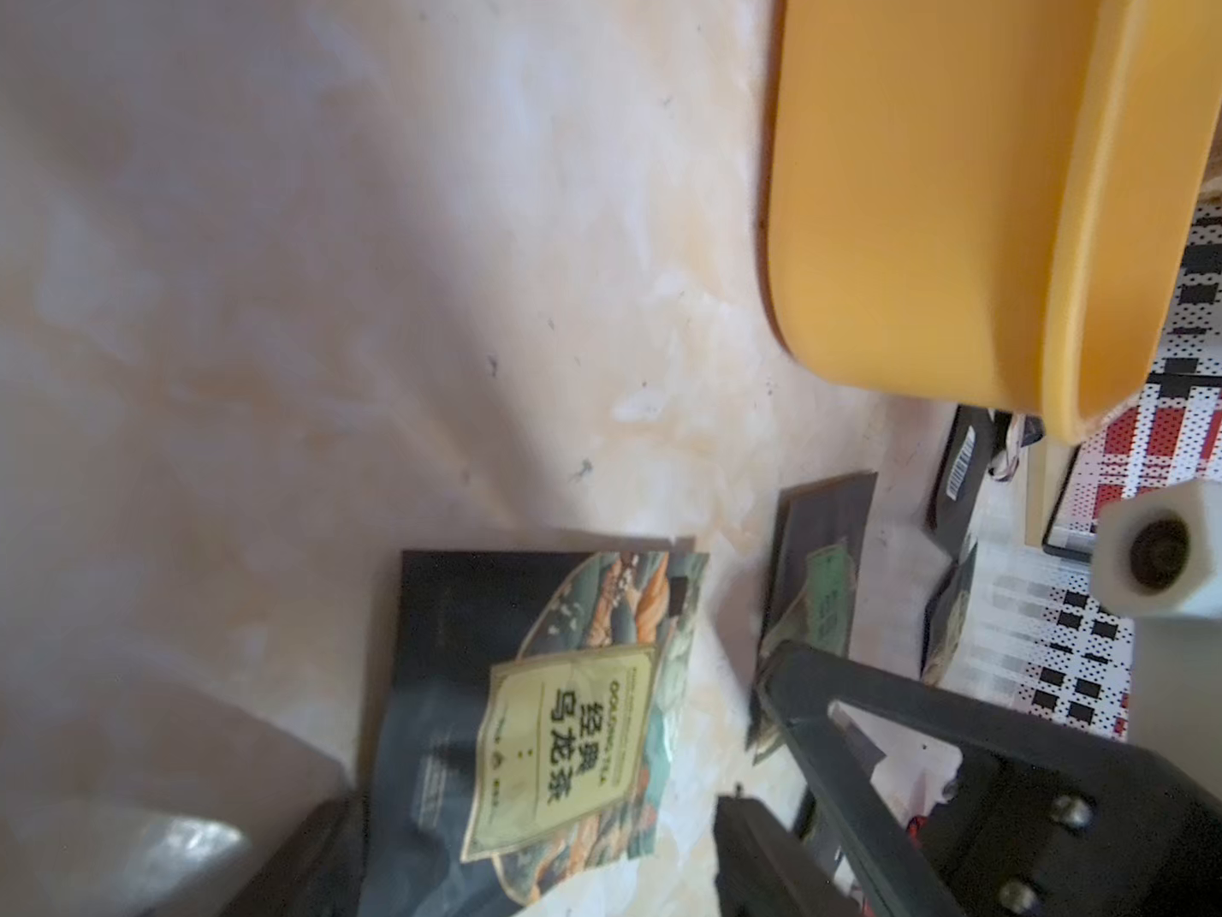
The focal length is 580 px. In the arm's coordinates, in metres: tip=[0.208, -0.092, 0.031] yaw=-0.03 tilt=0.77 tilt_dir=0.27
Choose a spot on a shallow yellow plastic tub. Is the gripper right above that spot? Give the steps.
Shallow yellow plastic tub: at (991, 139)
Where the gripper would land: (466, 770)
Gap right in the picture ≈ 0.081 m
Gap up in the picture ≈ 0.104 m
Picture right, in the arm's axes = (cos(yaw), sin(yaw)) = (cos(-0.03), sin(-0.03)) = (1.000, -0.030)
Picture up, in the arm's axes = (-sin(yaw), cos(yaw)) = (0.030, 1.000)
Move = gap right × picture right + gap up × picture up = 0.081 × (1.000, -0.030) + 0.104 × (0.030, 1.000) = (0.084, 0.102) m
New position = tip + move = (0.208, -0.092) + (0.084, 0.102) = (0.292, 0.010) m
Length of the move = √(0.084² + 0.102²) = 0.132 m
Lined up (within 0.02 m)? 0.132 ≥ 0.02, so no
